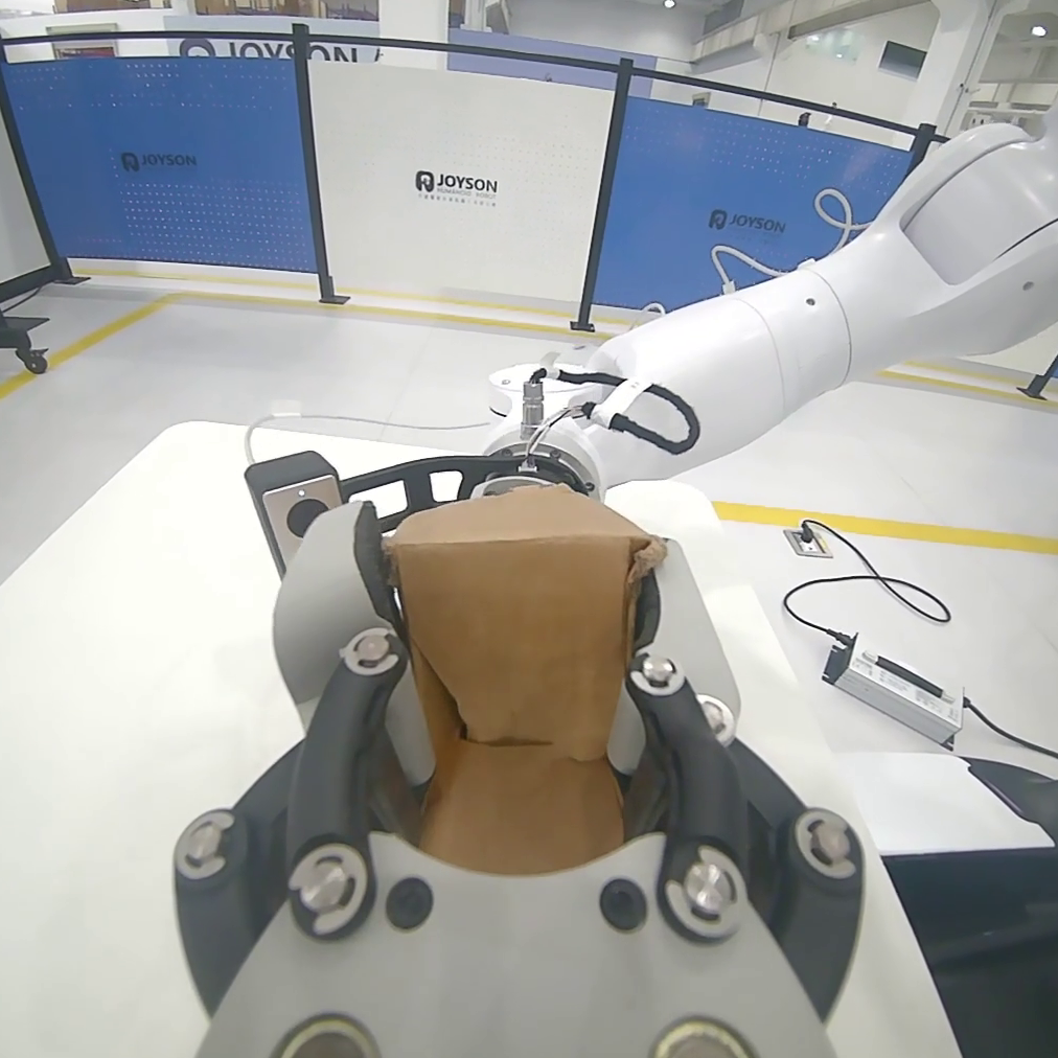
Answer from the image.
Seen from the camera, of the blue fence near 165,161 and the cardboard near 519,590 the further one is the blue fence.
Edge to edge, the blue fence near 165,161 spans 90.9 cm.
